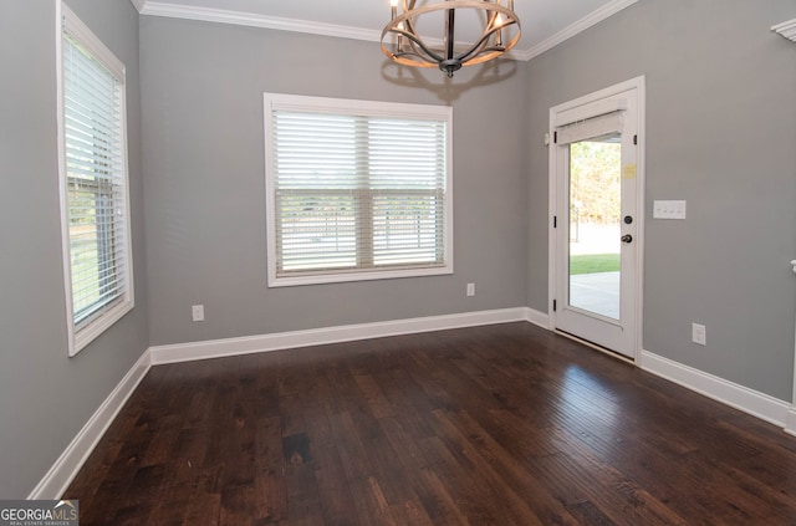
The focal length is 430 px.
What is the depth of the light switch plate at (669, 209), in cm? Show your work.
Opposite edges: (652, 209), (686, 209)
True size ≈ 23.8 cm
Size in the image = 686 − 652 = 34 px
Depth = focal length × true size / size in the image = 430 × 23.8 / 34 = 301.0 cm
